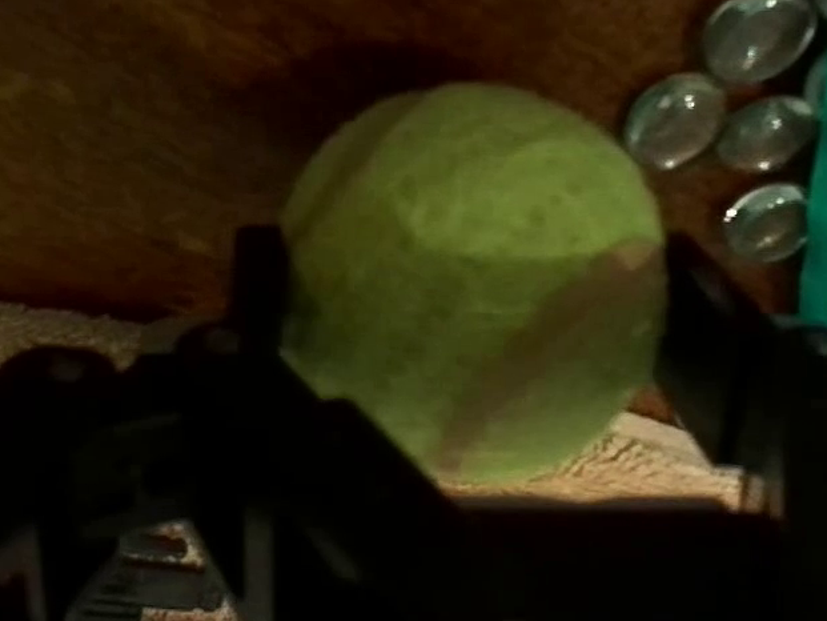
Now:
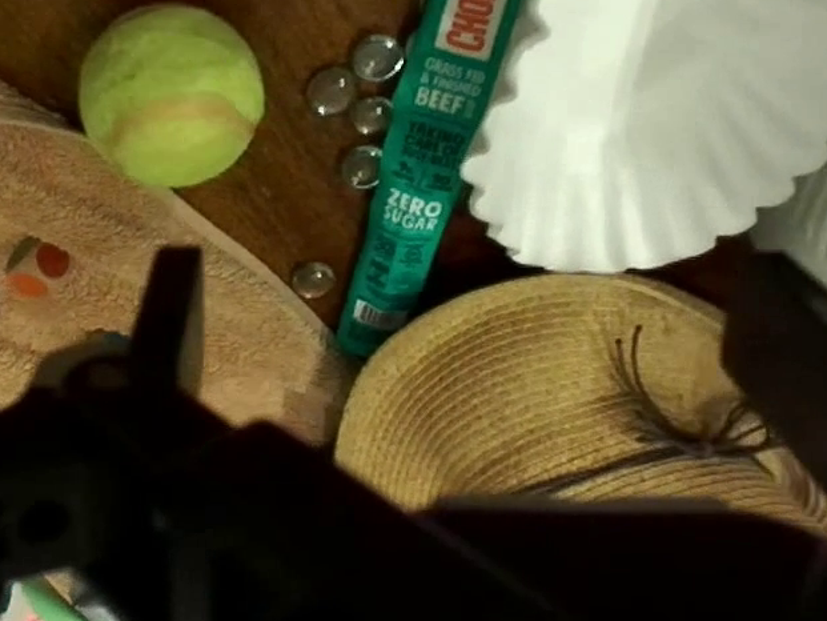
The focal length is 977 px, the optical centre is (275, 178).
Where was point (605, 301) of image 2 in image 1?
out of view
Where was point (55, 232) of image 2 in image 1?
hidden
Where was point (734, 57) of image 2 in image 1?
out of view
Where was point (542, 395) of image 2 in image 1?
out of view
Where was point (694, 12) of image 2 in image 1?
out of view
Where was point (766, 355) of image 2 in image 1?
on the gripper
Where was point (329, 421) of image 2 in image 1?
hidden
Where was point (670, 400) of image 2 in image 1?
out of view
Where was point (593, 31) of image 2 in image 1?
out of view
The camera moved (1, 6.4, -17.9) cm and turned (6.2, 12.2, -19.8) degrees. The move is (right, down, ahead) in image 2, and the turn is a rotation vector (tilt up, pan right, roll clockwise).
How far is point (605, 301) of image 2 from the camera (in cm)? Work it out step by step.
In image 1: out of view, so can't triangulate
Depth ≈ 39.0 cm
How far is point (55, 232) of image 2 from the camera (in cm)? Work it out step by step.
In image 1: hidden, so can't triangulate
Depth ≈ 38.6 cm
